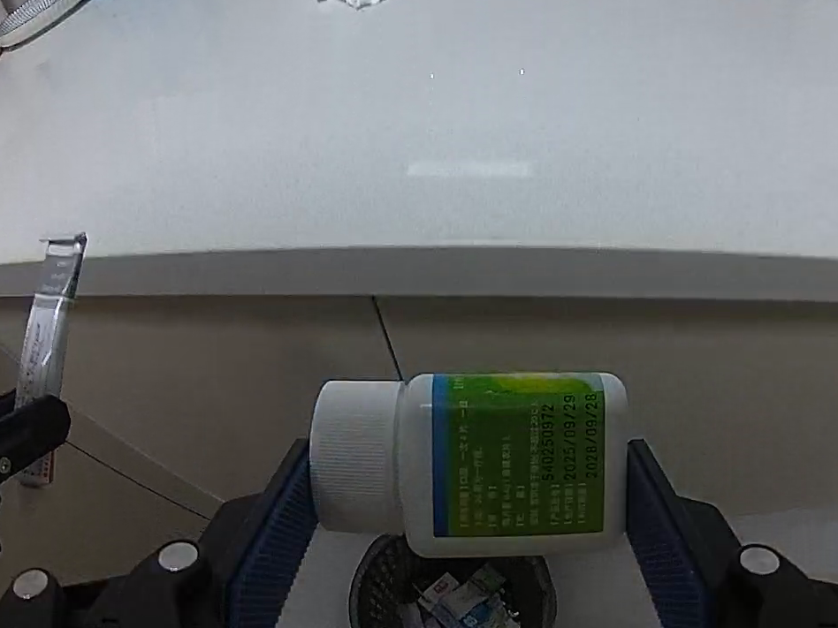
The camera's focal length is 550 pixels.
The width across the green label @ <517, 442> works out to 3.3cm.
Relative to the camera, the green label @ <517, 442> sits at a depth of 10.2cm.
